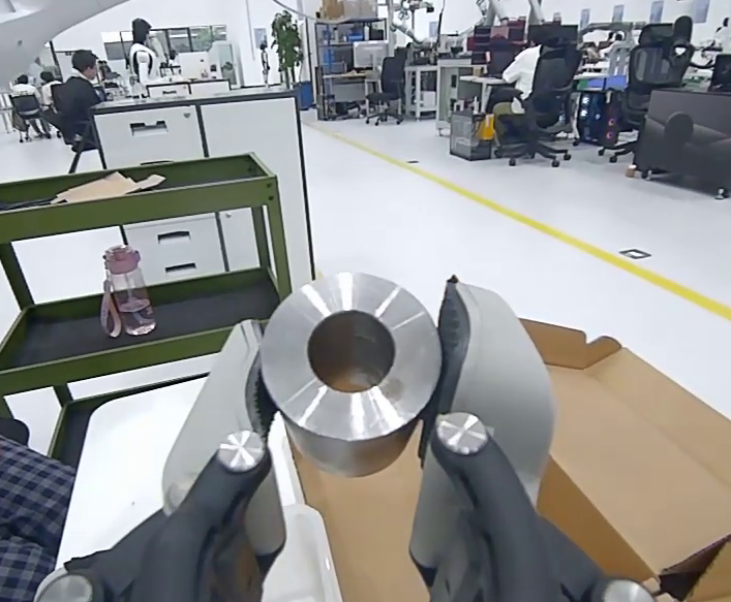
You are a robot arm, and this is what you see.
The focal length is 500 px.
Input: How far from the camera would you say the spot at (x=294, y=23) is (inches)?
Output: around 250.5 inches
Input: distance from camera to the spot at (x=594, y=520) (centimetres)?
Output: around 37.4 centimetres
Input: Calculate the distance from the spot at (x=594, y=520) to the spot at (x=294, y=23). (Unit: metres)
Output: around 7.122 metres
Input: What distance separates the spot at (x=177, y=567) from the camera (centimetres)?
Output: around 6.6 centimetres
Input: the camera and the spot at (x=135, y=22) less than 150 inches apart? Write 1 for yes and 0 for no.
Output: 0
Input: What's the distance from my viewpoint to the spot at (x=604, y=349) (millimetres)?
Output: around 656 millimetres
